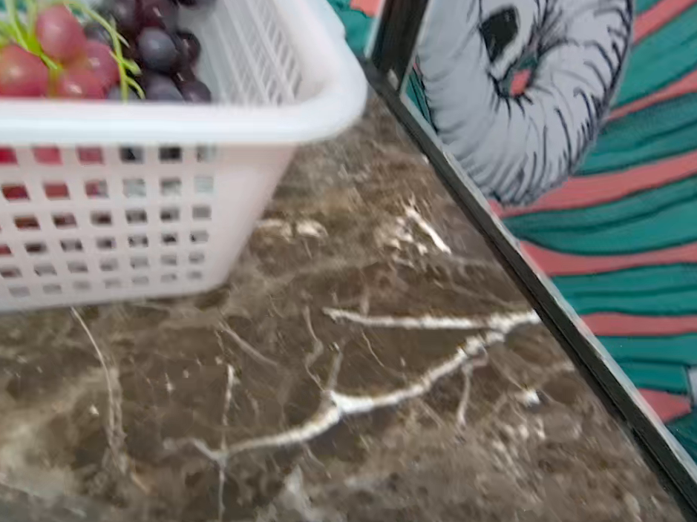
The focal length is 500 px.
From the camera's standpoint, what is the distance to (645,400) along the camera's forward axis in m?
0.320

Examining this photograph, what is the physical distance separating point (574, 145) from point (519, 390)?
0.186 m

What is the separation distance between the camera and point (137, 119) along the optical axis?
122mm

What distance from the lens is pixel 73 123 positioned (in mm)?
116

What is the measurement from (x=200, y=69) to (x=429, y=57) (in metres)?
0.248

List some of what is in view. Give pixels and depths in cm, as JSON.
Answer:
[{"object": "table", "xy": [306, 417], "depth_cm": 19.7}, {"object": "white lattice basket", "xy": [292, 118], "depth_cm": 14.1}]

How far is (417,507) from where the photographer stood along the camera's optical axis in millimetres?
184

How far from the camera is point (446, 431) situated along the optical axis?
0.210m

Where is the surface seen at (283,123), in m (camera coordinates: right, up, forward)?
(-0.018, 0.035, 0.138)

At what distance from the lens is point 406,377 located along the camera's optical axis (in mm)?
224

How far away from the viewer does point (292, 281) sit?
246 millimetres

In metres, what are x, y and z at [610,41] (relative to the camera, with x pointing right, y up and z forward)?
(0.159, 0.124, 0.324)

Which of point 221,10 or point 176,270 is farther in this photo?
point 221,10

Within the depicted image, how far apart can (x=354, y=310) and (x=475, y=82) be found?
267 millimetres

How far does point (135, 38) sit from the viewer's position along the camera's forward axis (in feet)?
0.842

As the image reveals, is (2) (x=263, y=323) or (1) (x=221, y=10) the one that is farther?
(1) (x=221, y=10)

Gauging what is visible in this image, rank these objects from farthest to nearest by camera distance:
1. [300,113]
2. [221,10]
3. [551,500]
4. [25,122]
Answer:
[221,10] → [551,500] → [300,113] → [25,122]

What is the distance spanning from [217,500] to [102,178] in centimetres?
10.6
